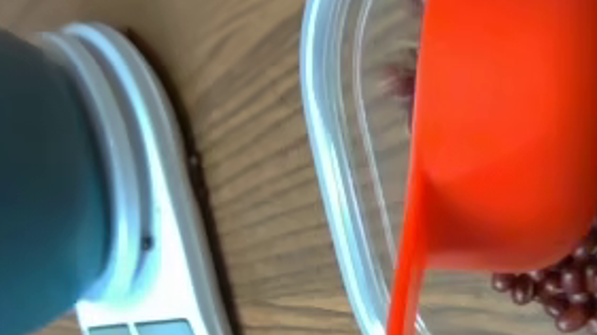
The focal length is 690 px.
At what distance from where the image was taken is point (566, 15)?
0.100 m

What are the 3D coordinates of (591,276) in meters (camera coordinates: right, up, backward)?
(0.067, -0.025, -0.147)

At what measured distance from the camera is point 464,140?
10.0 cm

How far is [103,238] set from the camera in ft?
1.105

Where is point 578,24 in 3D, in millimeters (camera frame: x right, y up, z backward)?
(42, 22, -100)

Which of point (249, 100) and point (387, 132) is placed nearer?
point (387, 132)

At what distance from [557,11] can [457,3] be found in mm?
15

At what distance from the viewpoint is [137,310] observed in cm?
38.0

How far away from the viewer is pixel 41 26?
48.6cm

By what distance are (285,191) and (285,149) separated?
0.060ft

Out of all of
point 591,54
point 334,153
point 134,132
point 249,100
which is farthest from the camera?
point 134,132

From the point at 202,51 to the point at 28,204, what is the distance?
10.1 centimetres

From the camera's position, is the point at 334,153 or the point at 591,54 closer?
the point at 591,54

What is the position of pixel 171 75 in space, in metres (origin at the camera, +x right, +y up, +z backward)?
(-0.060, 0.044, -0.360)

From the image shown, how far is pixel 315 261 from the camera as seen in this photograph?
287mm

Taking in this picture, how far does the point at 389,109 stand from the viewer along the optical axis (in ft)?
0.516

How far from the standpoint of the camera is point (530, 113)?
0.099 meters

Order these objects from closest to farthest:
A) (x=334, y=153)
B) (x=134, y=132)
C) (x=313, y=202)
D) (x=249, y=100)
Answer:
(x=334, y=153) → (x=313, y=202) → (x=249, y=100) → (x=134, y=132)

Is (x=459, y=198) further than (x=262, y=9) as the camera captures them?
No

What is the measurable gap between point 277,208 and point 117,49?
0.384 feet

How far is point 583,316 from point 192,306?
0.217 m

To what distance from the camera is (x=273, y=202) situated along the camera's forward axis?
305mm
